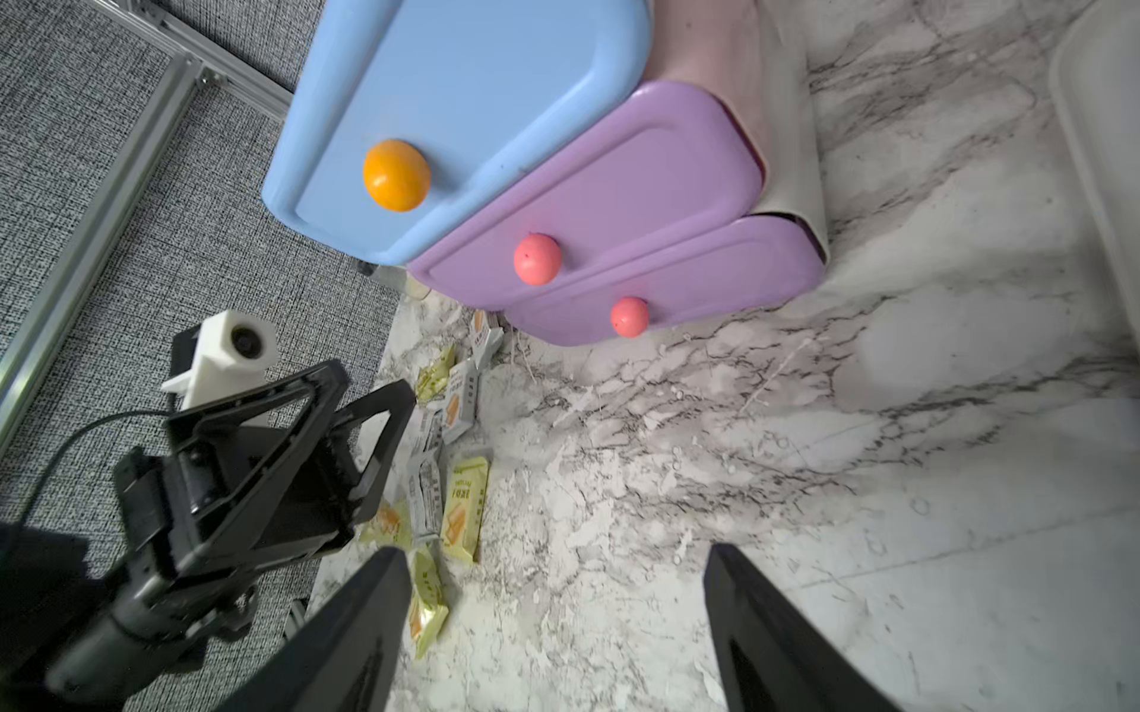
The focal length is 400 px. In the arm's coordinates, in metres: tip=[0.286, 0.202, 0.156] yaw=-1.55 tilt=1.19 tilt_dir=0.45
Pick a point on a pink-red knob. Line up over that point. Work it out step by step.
Pink-red knob: pixel (536, 253)
Where the gripper would land: (791, 588)
Error right in the picture ≈ -0.024 m
Error up in the picture ≈ 0.117 m
Picture right, in the arm's axes = (cos(yaw), sin(yaw)) = (cos(-1.55), sin(-1.55)) = (0.021, -1.000)
Picture up, in the arm's axes = (-sin(yaw), cos(yaw)) = (1.000, 0.021)
Move = error right × picture right + error up × picture up = -0.024 × (0.021, -1.000) + 0.117 × (1.000, 0.021) = (0.116, 0.026) m
New position = tip + move = (0.286, 0.202) + (0.116, 0.026) = (0.402, 0.228) m
Length of the move = √(0.116² + 0.026²) = 0.119 m
Lined up to begin with (within 0.02 m)? 0.119 ≥ 0.02, so no
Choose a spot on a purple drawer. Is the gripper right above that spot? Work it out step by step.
Purple drawer: pixel (655, 179)
Where the gripper would land: (791, 588)
Error right in the picture ≈ 0.033 m (measured parallel to the ground, though from here the point appears left of the landing spot)
Error up in the picture ≈ 0.115 m
Picture right, in the arm's axes = (cos(yaw), sin(yaw)) = (cos(-1.55), sin(-1.55)) = (0.021, -1.000)
Picture up, in the arm's axes = (-sin(yaw), cos(yaw)) = (1.000, 0.021)
Move = error right × picture right + error up × picture up = 0.033 × (0.021, -1.000) + 0.115 × (1.000, 0.021) = (0.116, -0.031) m
New position = tip + move = (0.286, 0.202) + (0.116, -0.031) = (0.402, 0.171) m
Length of the move = √(0.116² + (-0.031)²) = 0.120 m
Lined up (within 0.02 m)? 0.120 ≥ 0.02, so no
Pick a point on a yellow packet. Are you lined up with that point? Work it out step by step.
Yellow packet: pixel (469, 473)
Where the gripper would land: (791, 588)
Error right in the picture ≈ -0.259 m
Error up in the picture ≈ 0.092 m
Picture right, in the arm's axes = (cos(yaw), sin(yaw)) = (cos(-1.55), sin(-1.55)) = (0.021, -1.000)
Picture up, in the arm's axes = (-sin(yaw), cos(yaw)) = (1.000, 0.021)
Move = error right × picture right + error up × picture up = -0.259 × (0.021, -1.000) + 0.092 × (1.000, 0.021) = (0.087, 0.261) m
New position = tip + move = (0.286, 0.202) + (0.087, 0.261) = (0.373, 0.463) m
Length of the move = √(0.087² + 0.261²) = 0.275 m
Lined up (within 0.02 m)? 0.275 ≥ 0.02, so no
